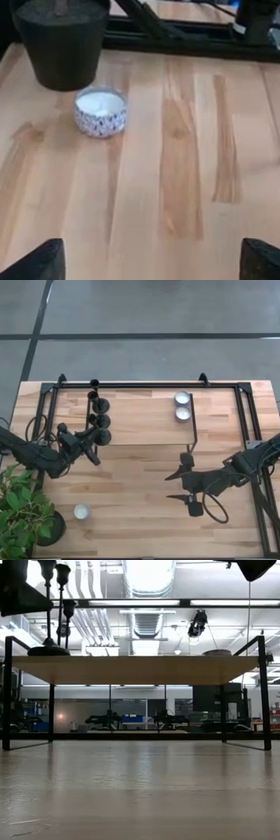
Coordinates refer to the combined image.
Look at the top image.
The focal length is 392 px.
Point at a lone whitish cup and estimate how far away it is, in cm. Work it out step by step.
Pixel: (100, 110)
Endpoints: (74, 111), (126, 111)
Size in the image = 126 − 74 = 52 px
Actual size ≈ 5.8 cm
Depth = focal length × actual size / size in the image = 392 × 5.8 / 52 = 43.7 cm
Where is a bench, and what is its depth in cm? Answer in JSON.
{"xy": [198, 219], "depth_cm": 37.9}
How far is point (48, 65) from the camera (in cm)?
47.4
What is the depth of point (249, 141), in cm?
45.7
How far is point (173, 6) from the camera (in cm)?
66.5
